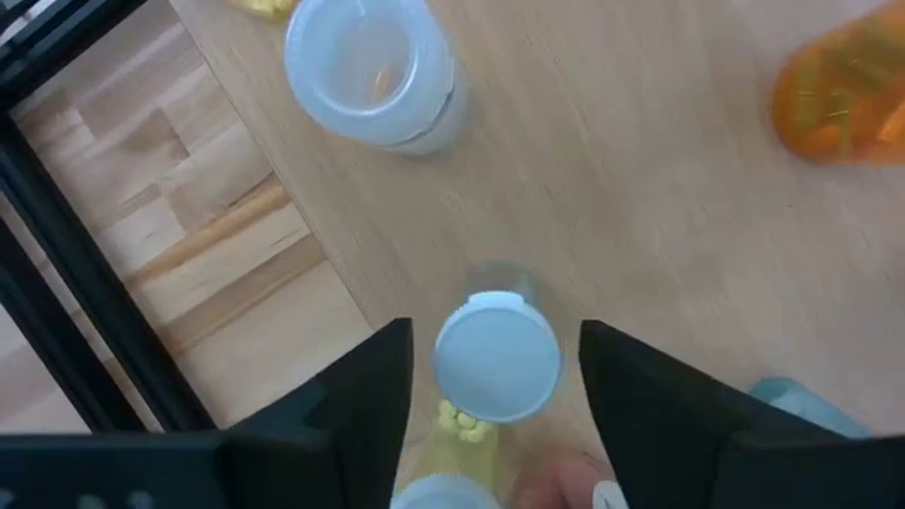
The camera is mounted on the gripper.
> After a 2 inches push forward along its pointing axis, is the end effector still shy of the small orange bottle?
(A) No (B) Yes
A
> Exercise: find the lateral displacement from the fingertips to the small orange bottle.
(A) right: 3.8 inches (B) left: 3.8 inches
A
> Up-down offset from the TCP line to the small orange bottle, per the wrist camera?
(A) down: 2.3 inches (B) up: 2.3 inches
B
